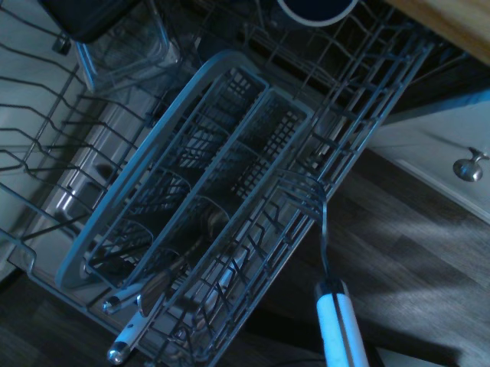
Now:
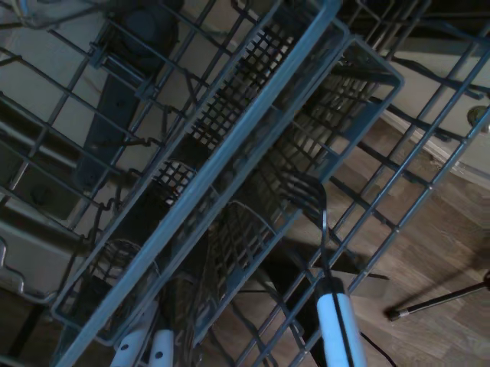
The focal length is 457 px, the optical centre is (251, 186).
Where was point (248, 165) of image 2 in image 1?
[209, 169]
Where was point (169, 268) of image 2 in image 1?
[157, 241]
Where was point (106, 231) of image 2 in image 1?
[121, 214]
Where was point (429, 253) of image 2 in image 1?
out of view
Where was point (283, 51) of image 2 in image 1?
[273, 111]
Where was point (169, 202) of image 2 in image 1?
[191, 222]
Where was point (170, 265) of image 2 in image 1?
[157, 238]
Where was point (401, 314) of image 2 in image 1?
out of view
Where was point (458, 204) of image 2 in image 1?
out of view
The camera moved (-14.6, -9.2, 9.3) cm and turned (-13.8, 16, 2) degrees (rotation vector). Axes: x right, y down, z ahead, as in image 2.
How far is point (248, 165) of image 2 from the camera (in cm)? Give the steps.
Same point in image 1: (209, 169)
Lens distortion: small
With the camera's turn undone = (209, 169) rotated by (13.8, -16, -2) degrees = (65, 54)
Parallax in x = 65 − 248 = -183 px
Pixels from centre = 65 − 251 = -186 px
Depth = (focal length × move right − pixels from centre × move ahead) / parallax = (457 × (-14.6) − (-186) × 9.3) / (-183) = (-6672.2 − (-1729.8)) / (-183) = -4942.4 / (-183) = 27.0 cm
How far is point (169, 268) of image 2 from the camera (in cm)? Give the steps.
Same point in image 1: (157, 241)
Lens distortion: small
With the camera's turn undone = (157, 241) rotated by (13.8, -16, -2) degrees = (12, 136)
Parallax in x = 12 − 169 = -157 px
Pixels from centre = 12 − 251 = -239 px
Depth = (focal length × move right − pixels from centre × move ahead) / parallax = (457 × (-14.6) − (-239) × 9.3) / (-157) = (-6672.2 − (-2222.7)) / (-157) = -4449.5 / (-157) = 28.3 cm
